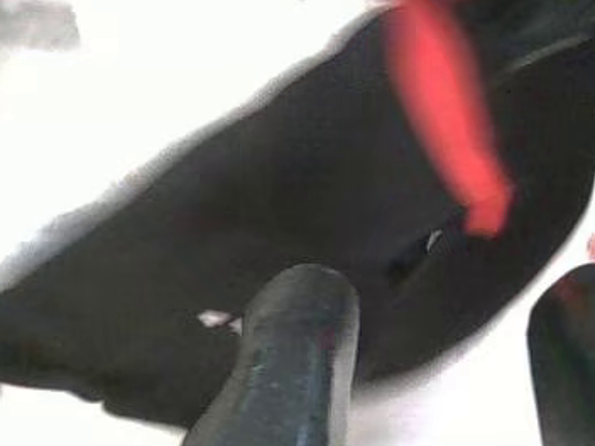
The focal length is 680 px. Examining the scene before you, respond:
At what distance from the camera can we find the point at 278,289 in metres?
0.102

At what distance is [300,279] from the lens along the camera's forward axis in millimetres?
104

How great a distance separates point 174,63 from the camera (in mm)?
1079

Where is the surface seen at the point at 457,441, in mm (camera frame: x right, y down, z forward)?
(193, 265, 786)

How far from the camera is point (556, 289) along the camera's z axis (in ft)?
0.316

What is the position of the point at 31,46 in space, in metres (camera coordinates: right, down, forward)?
(-0.377, -0.251, 1.064)

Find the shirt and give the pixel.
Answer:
(272, 266)

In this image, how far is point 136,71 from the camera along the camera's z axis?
1.062 metres

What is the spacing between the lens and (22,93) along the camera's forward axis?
1.017 meters

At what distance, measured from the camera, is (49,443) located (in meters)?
0.757

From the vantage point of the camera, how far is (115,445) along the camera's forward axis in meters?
0.761
